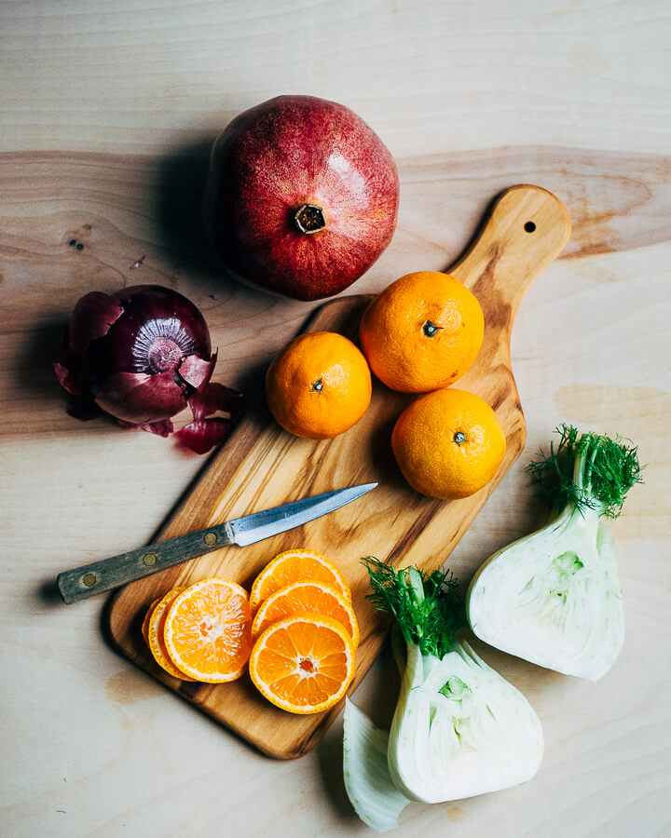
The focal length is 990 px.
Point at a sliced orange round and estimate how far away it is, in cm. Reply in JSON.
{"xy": [303, 663], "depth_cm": 54.3}
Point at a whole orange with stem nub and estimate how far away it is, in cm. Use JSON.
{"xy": [422, 332], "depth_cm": 51.7}
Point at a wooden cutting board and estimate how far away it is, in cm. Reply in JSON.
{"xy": [348, 465], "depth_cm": 57.5}
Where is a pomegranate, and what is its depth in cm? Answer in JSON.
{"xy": [301, 196], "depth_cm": 50.2}
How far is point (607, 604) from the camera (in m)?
0.565
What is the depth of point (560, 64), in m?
0.601
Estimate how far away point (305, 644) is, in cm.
53.9
